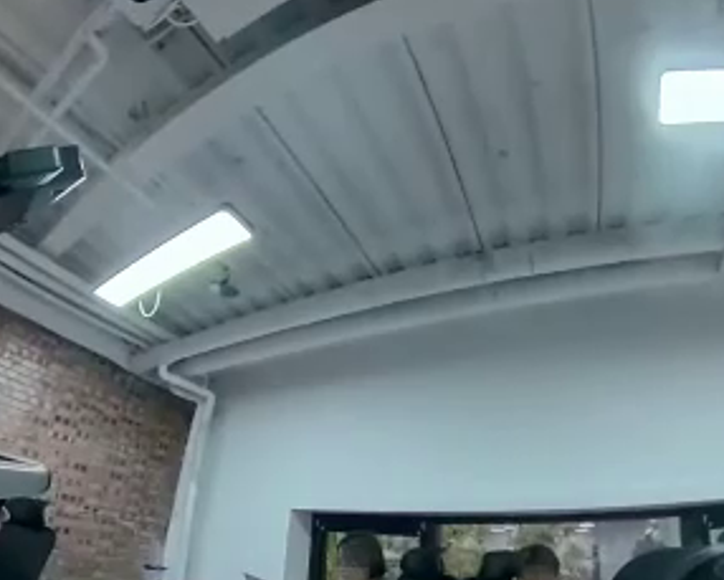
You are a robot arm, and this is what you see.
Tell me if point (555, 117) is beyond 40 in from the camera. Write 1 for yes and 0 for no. 1
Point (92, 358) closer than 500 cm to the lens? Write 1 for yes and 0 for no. 1
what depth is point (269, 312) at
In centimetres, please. 236.6 cm, roughly.
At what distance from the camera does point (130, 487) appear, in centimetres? Around 236.0 cm.
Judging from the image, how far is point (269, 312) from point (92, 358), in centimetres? Best guess: 144.6 cm.
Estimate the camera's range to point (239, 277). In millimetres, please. Close to 2645 mm.
